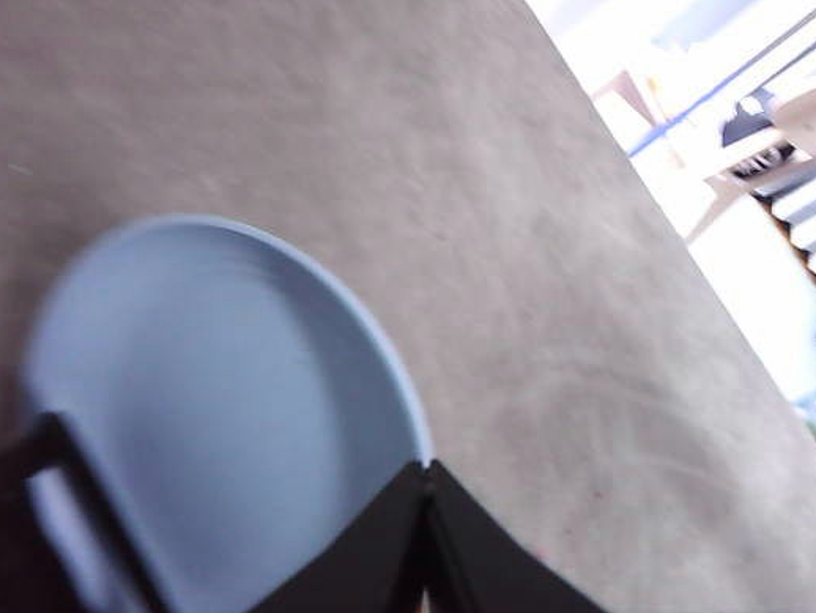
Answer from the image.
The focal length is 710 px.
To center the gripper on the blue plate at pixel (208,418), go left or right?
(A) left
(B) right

A

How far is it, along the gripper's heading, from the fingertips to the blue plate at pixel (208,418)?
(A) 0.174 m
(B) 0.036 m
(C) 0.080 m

A

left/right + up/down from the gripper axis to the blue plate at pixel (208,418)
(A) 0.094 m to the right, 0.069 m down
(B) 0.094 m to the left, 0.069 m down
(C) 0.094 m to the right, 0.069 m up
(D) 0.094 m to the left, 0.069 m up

B

